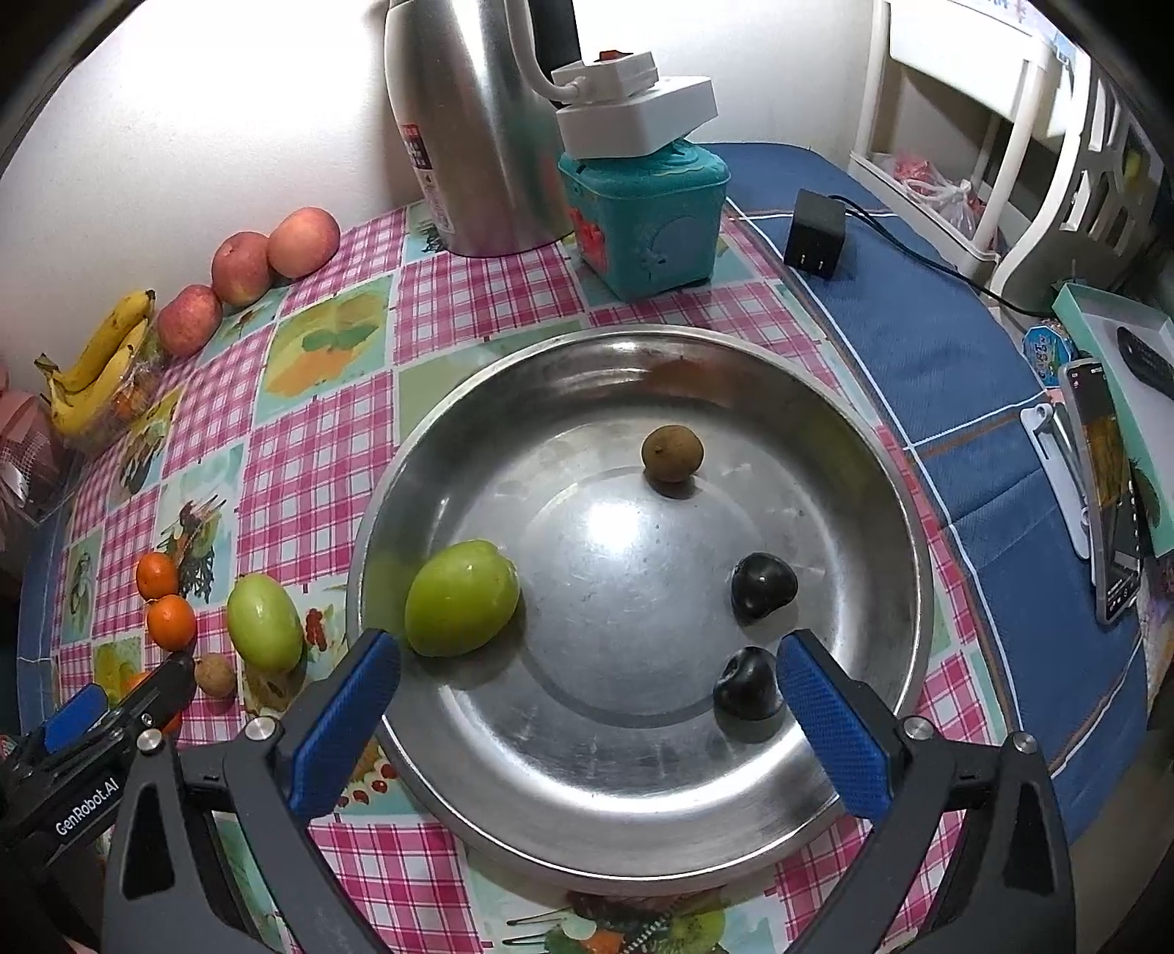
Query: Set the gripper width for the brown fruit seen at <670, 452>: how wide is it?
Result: My estimate is 2.6 cm.
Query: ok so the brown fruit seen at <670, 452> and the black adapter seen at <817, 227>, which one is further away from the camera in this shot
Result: The black adapter.
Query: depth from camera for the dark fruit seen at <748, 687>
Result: Estimated at 14.2 cm.
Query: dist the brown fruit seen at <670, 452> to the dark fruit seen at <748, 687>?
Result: The distance is about 9.7 cm.
